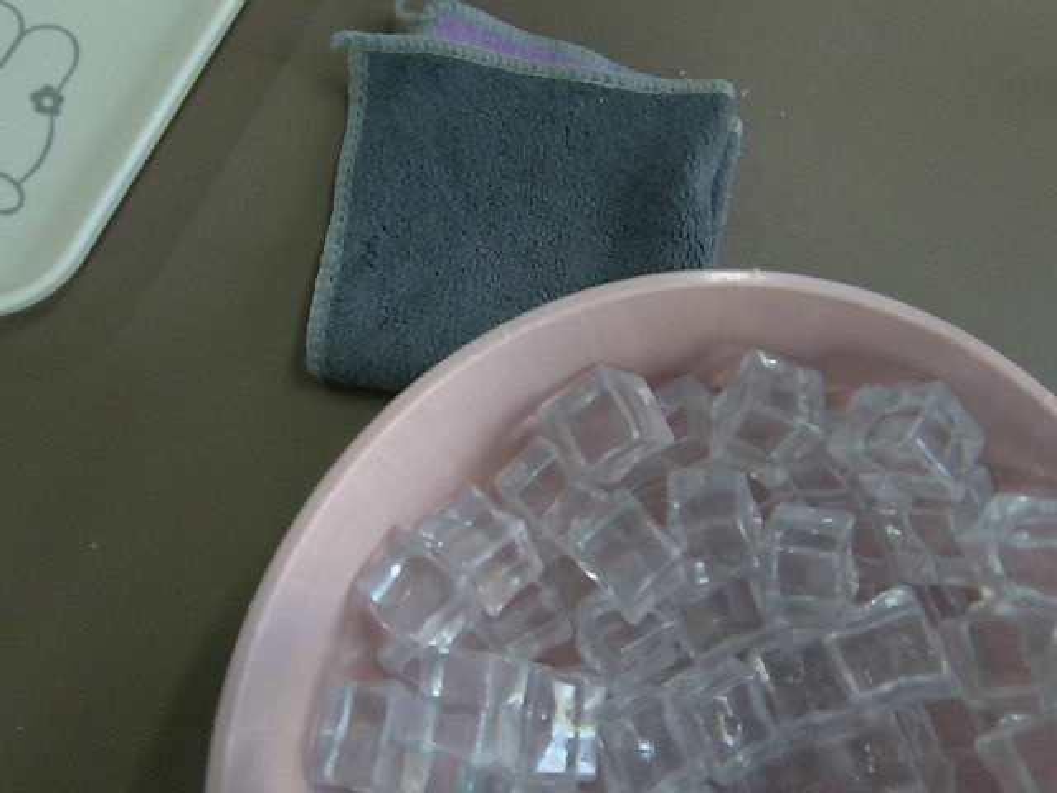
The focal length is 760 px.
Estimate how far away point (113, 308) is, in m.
0.238
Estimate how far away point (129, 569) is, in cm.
22.8
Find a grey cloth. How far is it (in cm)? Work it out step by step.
Position in the image: (507, 182)
Edges: (334, 205), (715, 249)
Size in the image = √((715 − 334)² + (249 − 205)²) = 384 px
True size ≈ 12.3 cm
Distance = focal length × true size / size in the image = 760 × 12.3 / 384 = 24.3 cm
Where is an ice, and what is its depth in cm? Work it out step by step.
Position in the image: (606, 422)
Edges: (562, 454), (650, 392)
Size in the image = √((650 − 562)² + (454 − 392)²) = 108 px
True size ≈ 2.7 cm
Distance = focal length × true size / size in the image = 760 × 2.7 / 108 = 19.0 cm
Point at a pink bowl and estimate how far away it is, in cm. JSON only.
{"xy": [446, 433], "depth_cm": 17.7}
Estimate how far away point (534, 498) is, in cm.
19.4
